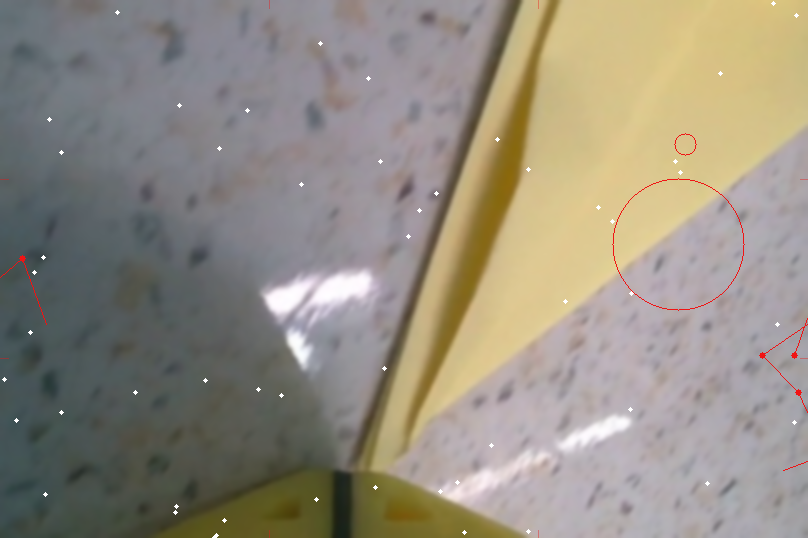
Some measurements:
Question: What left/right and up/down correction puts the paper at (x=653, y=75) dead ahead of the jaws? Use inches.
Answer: 2 right, 2 up

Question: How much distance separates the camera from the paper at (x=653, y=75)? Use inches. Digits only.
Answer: 4

